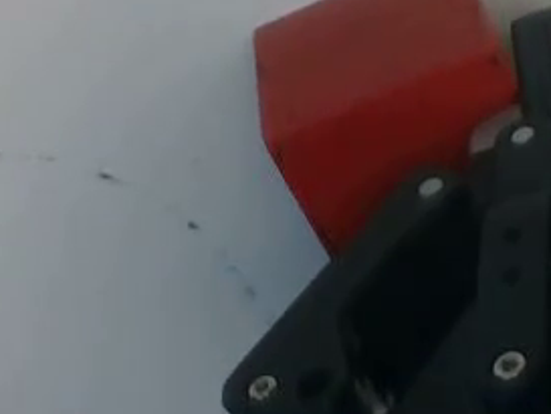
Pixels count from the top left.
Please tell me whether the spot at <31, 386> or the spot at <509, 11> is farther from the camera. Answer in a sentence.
The spot at <31, 386> is farther.
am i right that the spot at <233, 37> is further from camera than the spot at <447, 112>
yes
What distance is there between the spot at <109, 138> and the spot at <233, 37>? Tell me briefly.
About 0.038 m, straight-line.
